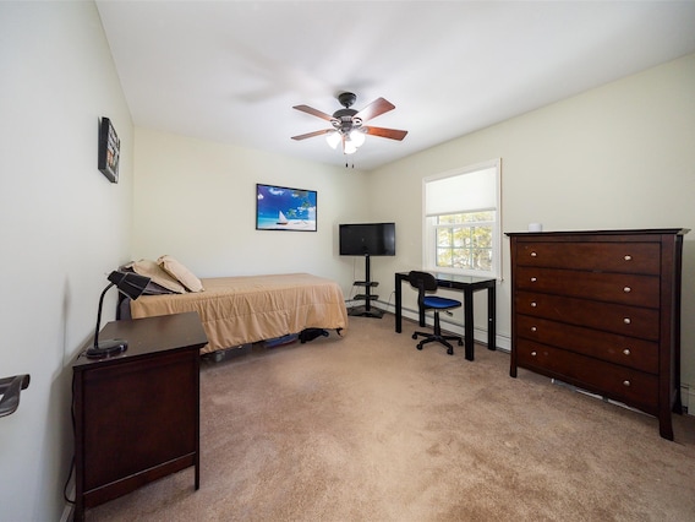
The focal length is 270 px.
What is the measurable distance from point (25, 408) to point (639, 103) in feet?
13.4

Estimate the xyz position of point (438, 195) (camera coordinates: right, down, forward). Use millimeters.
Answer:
(1269, -923, 3968)

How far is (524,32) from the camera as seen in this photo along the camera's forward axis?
1875 millimetres

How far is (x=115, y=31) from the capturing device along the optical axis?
1.75 metres

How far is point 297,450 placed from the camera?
1.60 metres

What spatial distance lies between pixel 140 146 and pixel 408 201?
12.2 ft

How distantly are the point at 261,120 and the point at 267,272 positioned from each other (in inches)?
83.9

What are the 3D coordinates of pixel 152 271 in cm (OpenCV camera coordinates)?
(-187, 10, 251)

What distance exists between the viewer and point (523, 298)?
249cm

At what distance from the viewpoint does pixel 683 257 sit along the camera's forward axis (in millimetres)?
2158

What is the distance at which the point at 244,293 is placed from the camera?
9.06 feet

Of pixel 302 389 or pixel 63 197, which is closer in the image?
pixel 63 197

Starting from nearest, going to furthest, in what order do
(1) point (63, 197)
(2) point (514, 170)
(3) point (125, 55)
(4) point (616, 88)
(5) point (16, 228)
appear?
1. (5) point (16, 228)
2. (1) point (63, 197)
3. (3) point (125, 55)
4. (4) point (616, 88)
5. (2) point (514, 170)

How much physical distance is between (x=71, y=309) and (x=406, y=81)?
9.08 feet

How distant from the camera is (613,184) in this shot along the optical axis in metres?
2.47

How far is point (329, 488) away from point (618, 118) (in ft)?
11.4

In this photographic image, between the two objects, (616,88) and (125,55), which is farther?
(616,88)

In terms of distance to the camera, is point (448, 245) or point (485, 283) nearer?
point (485, 283)

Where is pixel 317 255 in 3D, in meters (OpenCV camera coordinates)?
(-0.54, -0.09, 4.69)

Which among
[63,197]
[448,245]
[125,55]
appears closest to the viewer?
[63,197]

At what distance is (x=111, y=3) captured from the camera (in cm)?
155

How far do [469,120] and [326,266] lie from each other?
9.56 feet

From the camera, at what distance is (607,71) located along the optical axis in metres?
2.31
